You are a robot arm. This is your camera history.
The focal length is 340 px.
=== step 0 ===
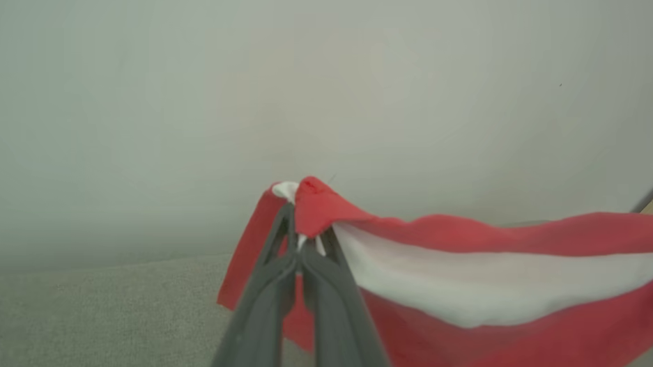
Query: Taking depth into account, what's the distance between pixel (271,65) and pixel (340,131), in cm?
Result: About 13.8 cm.
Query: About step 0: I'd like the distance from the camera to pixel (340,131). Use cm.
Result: About 48.2 cm.
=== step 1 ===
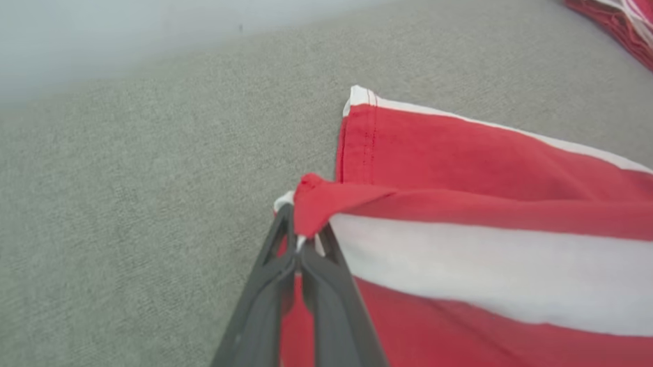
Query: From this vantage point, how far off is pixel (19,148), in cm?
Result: About 18.1 cm.
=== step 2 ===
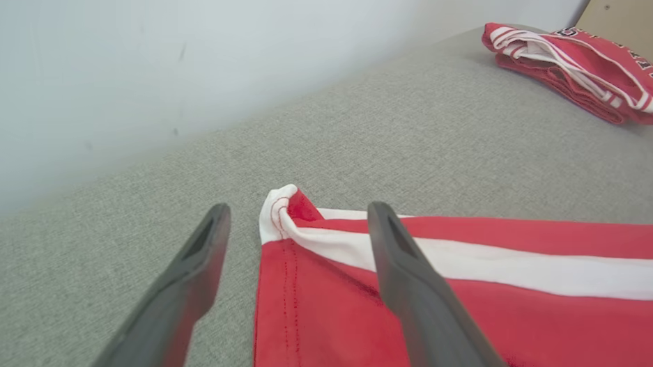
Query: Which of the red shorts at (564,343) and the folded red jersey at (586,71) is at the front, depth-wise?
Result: The red shorts.
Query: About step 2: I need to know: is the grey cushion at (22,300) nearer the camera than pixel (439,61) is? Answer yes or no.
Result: Yes.
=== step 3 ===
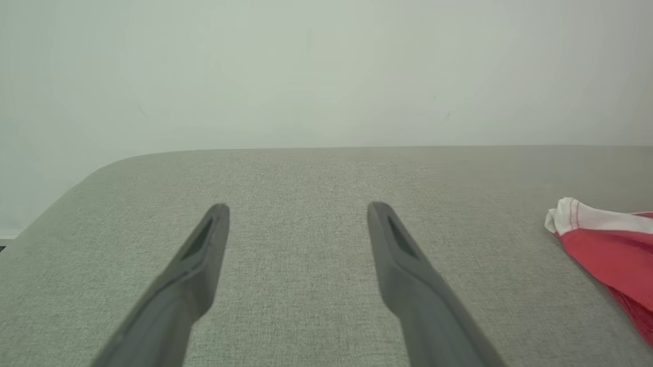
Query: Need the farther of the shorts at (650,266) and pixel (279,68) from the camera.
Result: Pixel (279,68).
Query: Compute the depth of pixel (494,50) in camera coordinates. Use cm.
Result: About 65.2 cm.
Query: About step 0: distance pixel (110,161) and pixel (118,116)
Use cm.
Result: About 5.5 cm.
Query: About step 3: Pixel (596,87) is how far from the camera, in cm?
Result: About 69.7 cm.
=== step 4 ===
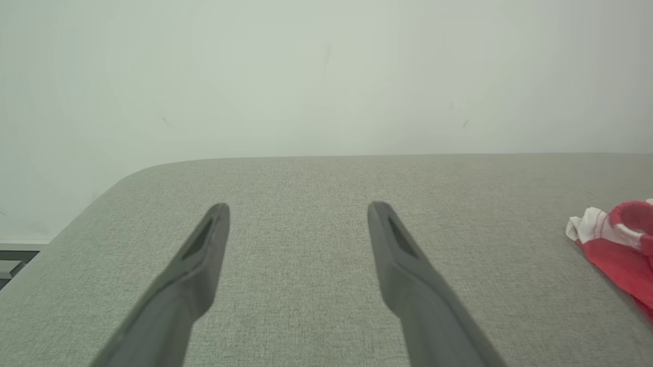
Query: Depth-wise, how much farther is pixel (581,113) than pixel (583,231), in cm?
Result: About 40.1 cm.
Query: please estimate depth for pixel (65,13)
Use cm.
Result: About 57.9 cm.
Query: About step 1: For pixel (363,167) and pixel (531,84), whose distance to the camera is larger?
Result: Pixel (531,84).
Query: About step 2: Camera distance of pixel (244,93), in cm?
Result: About 45.0 cm.
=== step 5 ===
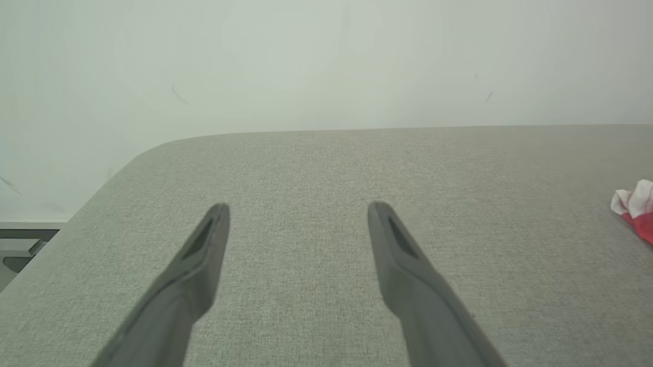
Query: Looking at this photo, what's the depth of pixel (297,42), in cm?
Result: About 61.9 cm.
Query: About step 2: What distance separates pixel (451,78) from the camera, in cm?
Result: About 36.1 cm.
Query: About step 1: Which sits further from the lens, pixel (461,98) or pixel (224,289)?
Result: Pixel (461,98).
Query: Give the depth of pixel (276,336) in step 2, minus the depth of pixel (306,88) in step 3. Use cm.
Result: -50.4 cm.
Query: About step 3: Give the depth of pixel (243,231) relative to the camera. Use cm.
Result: About 31.1 cm.
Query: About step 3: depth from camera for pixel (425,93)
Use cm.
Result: About 67.7 cm.
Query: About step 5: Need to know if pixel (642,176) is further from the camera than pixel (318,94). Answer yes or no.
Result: No.
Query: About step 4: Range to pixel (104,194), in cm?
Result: About 44.5 cm.
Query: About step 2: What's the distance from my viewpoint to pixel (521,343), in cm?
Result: About 15.2 cm.
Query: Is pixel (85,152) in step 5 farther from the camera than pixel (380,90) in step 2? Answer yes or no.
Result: Yes.
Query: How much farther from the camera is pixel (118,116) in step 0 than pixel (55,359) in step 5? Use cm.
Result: 14.3 cm.
